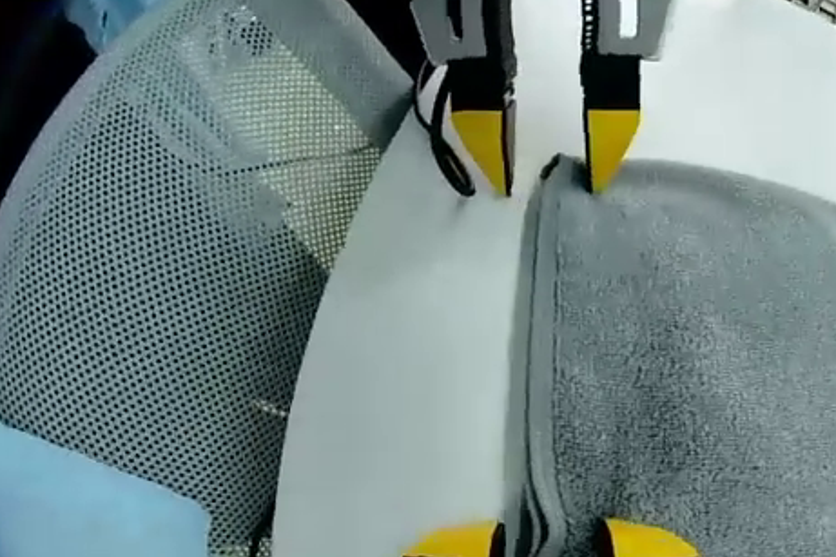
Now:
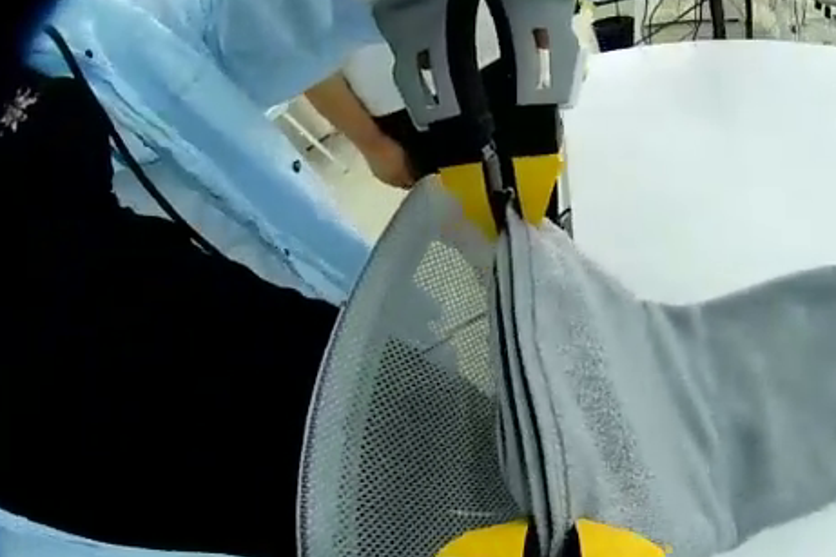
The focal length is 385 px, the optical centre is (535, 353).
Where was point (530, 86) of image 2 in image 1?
moved
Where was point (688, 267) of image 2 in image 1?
hidden
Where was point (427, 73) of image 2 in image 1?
moved
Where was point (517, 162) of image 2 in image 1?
moved
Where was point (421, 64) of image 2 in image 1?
moved
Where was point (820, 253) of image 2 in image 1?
[805, 166]
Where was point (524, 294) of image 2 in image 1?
moved
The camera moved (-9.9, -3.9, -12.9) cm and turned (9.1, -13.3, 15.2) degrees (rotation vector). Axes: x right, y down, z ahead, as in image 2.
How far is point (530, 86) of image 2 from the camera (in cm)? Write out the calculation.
Same point in image 1: it moved, so can't triangulate
Depth by eye ~ 13.1 cm
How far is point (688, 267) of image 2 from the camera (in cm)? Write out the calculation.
Same point in image 1: hidden, so can't triangulate
Depth by eye ~ 32.3 cm
